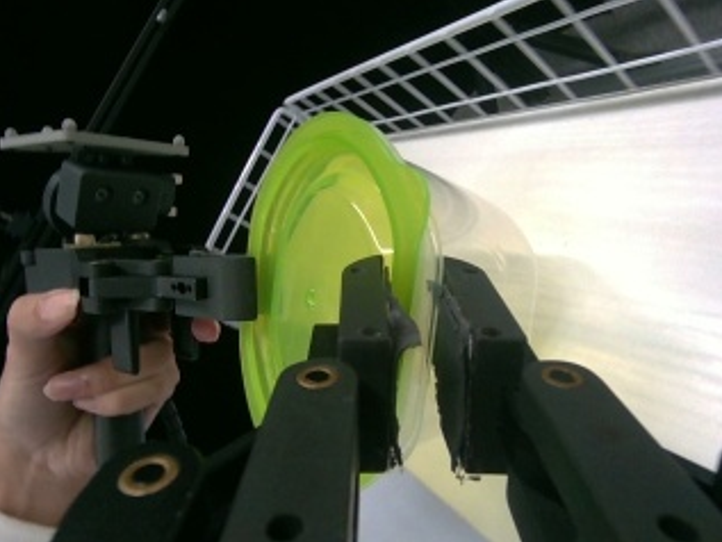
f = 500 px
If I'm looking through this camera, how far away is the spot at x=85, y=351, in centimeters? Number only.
23.5

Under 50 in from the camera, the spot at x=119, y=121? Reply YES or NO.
YES

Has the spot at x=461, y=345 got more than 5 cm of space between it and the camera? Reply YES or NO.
YES

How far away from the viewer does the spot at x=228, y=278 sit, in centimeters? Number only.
17.4

